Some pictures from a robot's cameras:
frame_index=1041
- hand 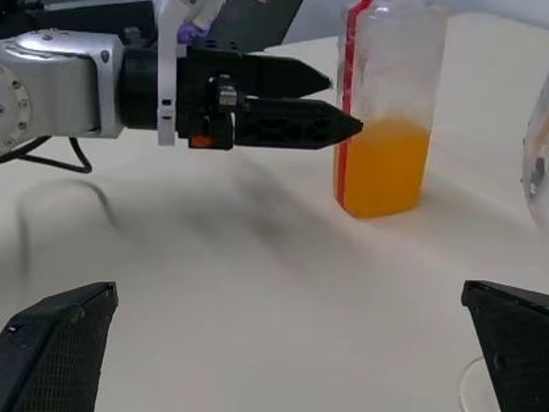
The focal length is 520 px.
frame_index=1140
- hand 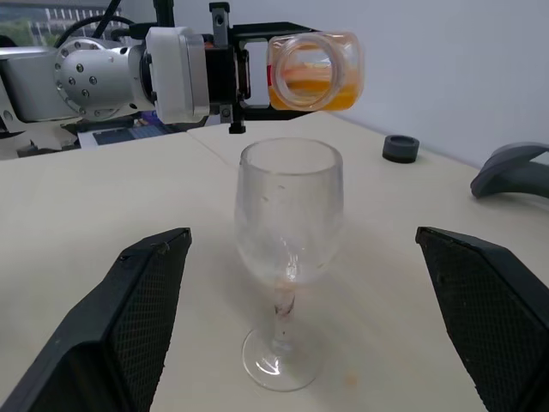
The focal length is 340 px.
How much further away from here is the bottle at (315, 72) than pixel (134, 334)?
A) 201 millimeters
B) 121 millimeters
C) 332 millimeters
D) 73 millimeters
B
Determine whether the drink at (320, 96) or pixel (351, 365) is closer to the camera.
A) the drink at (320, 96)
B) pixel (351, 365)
A
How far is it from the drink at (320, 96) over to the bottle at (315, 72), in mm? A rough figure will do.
13 millimeters
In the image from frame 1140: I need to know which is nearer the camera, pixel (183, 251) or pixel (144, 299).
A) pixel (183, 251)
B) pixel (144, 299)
B
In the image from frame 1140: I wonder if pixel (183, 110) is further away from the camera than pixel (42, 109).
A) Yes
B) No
B
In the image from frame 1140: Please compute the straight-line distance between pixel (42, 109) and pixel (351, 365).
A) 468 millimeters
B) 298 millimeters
B
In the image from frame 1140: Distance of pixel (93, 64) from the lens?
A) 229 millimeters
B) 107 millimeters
A
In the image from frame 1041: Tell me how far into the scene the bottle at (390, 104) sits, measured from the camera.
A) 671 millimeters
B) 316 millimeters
B
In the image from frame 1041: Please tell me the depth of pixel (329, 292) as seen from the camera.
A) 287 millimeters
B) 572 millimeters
A
